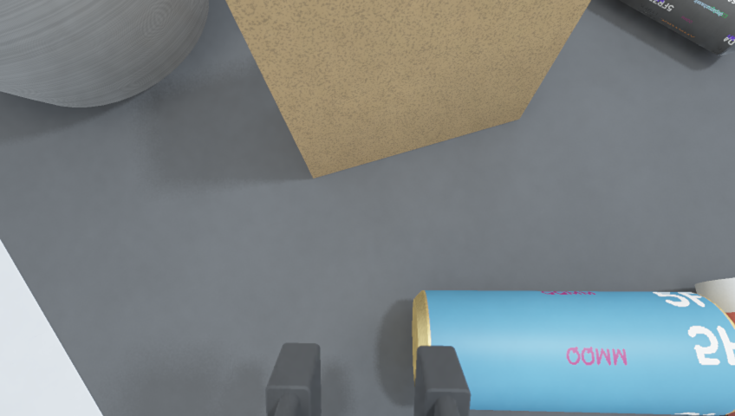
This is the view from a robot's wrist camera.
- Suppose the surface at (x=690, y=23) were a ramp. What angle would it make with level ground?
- 81 deg
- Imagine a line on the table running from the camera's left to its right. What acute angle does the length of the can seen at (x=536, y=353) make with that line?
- 1 deg
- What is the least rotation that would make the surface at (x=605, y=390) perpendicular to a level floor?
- 55 deg
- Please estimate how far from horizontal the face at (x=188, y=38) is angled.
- 69 deg
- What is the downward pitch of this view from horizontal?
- 72 deg
